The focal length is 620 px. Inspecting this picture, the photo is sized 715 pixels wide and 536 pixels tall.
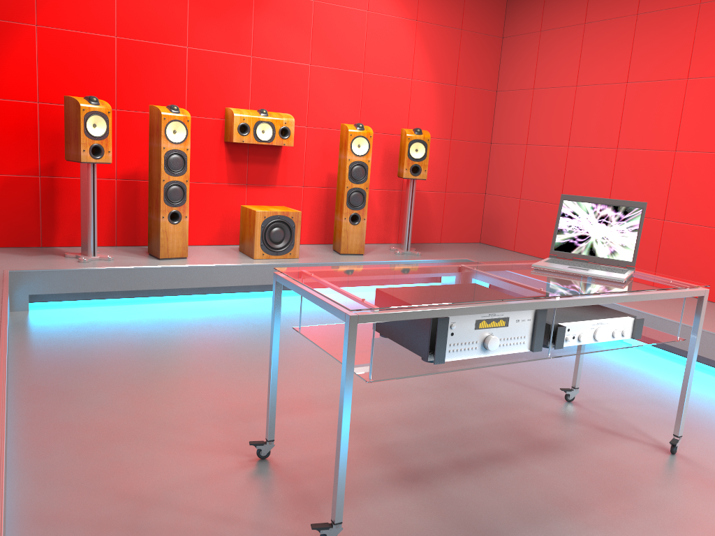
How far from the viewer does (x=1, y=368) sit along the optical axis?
2171mm

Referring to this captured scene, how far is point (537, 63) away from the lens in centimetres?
558

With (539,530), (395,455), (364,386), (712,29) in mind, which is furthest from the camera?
(712,29)

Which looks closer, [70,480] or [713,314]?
[70,480]

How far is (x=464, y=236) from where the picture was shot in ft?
20.4

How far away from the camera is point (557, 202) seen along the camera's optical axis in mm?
5414

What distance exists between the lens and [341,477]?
170cm

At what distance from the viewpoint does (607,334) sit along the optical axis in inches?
86.0

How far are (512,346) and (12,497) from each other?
62.9 inches

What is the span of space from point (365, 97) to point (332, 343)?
3815mm

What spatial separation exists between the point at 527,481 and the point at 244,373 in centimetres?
142

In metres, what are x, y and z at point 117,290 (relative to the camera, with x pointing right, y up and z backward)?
(-1.53, -0.14, -3.95)

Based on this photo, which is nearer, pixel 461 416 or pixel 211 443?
pixel 211 443

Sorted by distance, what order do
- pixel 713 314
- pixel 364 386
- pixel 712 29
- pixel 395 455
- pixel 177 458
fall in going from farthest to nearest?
pixel 712 29 > pixel 713 314 > pixel 364 386 > pixel 395 455 > pixel 177 458

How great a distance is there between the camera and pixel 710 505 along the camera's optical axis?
82.8 inches

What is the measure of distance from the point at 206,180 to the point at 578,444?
3.46 meters

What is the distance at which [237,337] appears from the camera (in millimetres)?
3522

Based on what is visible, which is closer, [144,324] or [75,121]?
[144,324]

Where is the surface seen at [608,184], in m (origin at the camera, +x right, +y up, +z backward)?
(2.01, 0.67, -4.95)

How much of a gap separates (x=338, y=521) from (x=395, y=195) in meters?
4.26

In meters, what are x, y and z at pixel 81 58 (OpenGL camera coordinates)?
(-1.91, 1.45, -4.29)

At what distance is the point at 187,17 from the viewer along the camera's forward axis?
457 centimetres

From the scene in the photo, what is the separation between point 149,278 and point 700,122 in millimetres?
3877
